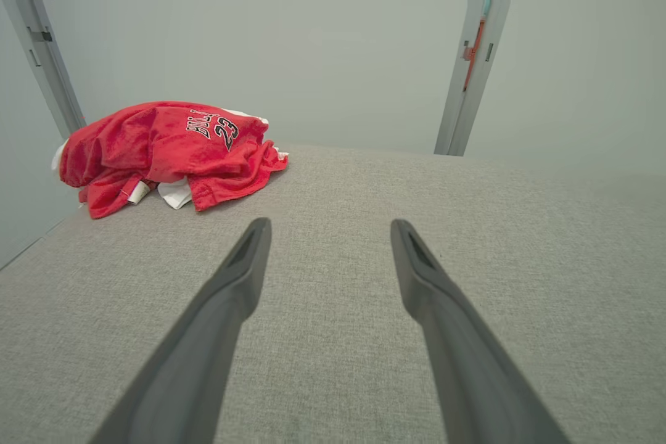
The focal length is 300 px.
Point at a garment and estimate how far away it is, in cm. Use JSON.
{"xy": [168, 150], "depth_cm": 30.6}
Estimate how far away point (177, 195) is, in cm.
32.1
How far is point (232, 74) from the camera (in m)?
0.71
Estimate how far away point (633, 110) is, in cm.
63.8
